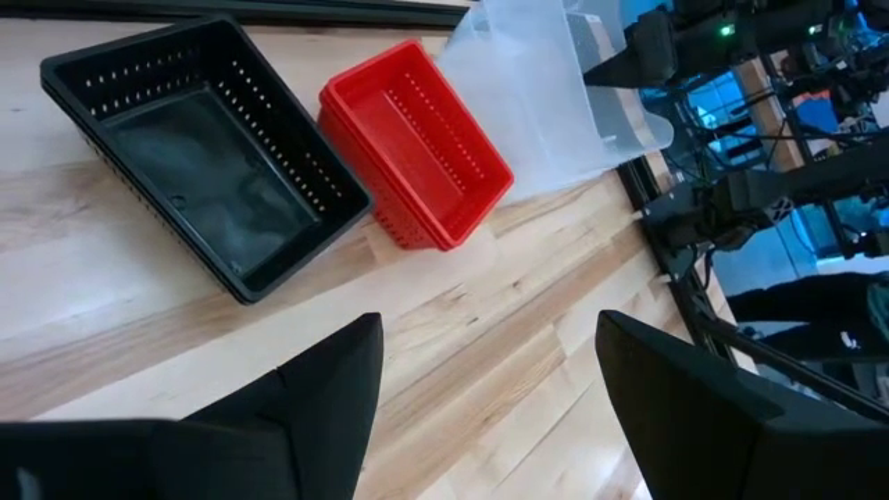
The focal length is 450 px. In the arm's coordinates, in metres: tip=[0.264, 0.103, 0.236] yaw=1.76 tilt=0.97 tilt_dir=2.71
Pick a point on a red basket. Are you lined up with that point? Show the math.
Red basket: pixel (403, 131)
Where the gripper would land if lowered straight down: (218, 396)
Gap right in the picture ≈ 0.117 m
Gap up in the picture ≈ 0.247 m
Picture right, in the arm's axes = (cos(yaw), sin(yaw)) = (cos(1.76), sin(1.76)) = (-0.188, 0.982)
Picture up, in the arm's axes = (-sin(yaw), cos(yaw)) = (-0.982, -0.188)
Move = gap right × picture right + gap up × picture up = 0.117 × (-0.188, 0.982) + 0.247 × (-0.982, -0.188) = (-0.265, 0.068) m
Goal = tip + move = (0.264, 0.103) + (-0.265, 0.068) = (-0.001, 0.171) m
Length of the move = √((-0.265)² + 0.068²) = 0.274 m
Lined up (within 0.02 m)? 0.274 ≥ 0.02, so no
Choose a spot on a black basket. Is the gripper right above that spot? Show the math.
Black basket: pixel (174, 96)
Where the gripper would land if lowered straight down: (218, 396)
Gap right in the picture ≈ -0.067 m
Gap up in the picture ≈ 0.198 m
Picture right, in the arm's axes = (cos(yaw), sin(yaw)) = (cos(1.76), sin(1.76)) = (-0.188, 0.982)
Picture up, in the arm's axes = (-sin(yaw), cos(yaw)) = (-0.982, -0.188)
Move = gap right × picture right + gap up × picture up = -0.067 × (-0.188, 0.982) + 0.198 × (-0.982, -0.188) = (-0.182, -0.103) m
Goal = tip + move = (0.264, 0.103) + (-0.182, -0.103) = (0.082, 0.000) m
Length of the move = √((-0.182)² + (-0.103)²) = 0.209 m
Lined up (within 0.02 m)? 0.209 ≥ 0.02, so no
